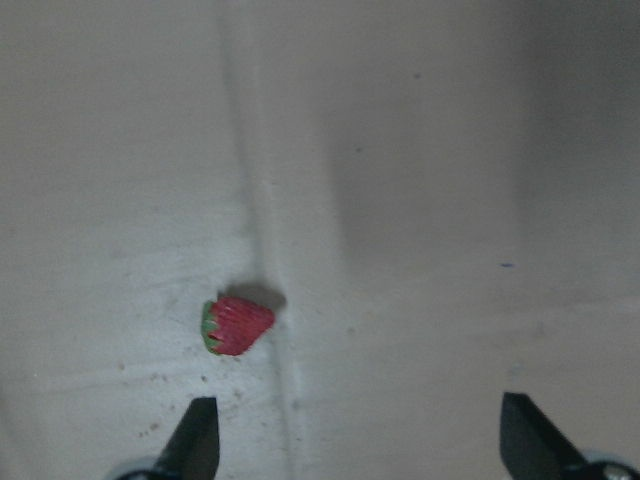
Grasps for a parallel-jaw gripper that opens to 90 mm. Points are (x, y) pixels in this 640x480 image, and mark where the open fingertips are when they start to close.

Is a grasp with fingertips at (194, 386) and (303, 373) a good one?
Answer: No

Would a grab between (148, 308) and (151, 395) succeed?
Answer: No

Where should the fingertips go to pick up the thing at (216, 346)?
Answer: [[238, 277], [243, 366]]

